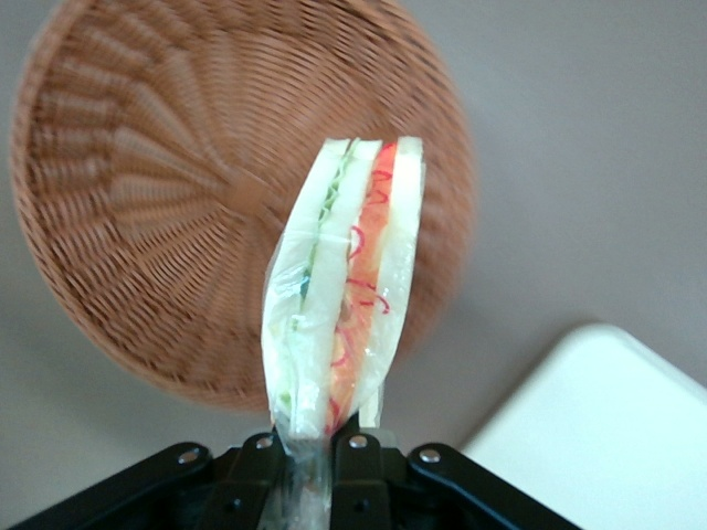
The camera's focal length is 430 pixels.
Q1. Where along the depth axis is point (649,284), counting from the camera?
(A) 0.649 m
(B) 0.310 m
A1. B

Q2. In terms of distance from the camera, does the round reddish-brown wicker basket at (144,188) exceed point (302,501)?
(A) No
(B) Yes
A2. B

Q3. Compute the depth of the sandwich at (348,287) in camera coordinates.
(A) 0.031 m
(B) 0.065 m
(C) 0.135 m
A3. C

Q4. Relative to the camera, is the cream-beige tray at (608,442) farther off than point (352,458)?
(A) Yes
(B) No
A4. A

